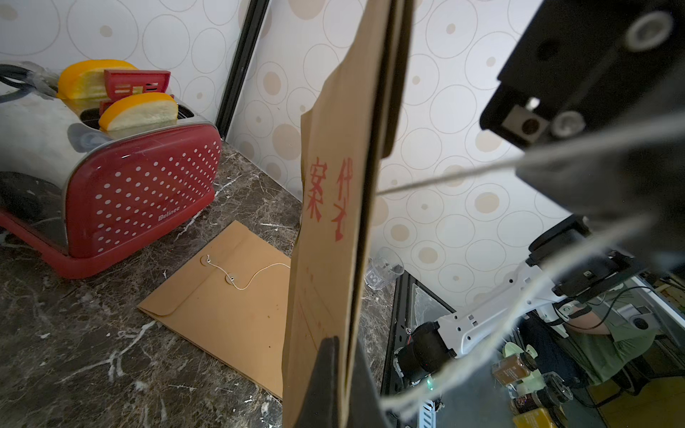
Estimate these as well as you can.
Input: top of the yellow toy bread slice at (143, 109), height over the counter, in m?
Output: 0.229 metres.
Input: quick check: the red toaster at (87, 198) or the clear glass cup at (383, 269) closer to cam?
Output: The red toaster.
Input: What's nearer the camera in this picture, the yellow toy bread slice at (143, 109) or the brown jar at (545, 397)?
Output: The yellow toy bread slice.
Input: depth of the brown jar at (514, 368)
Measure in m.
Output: 0.648 metres.
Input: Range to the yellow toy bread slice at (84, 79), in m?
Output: 0.284 metres.
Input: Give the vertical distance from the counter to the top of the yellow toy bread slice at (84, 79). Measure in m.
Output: 0.237 metres.
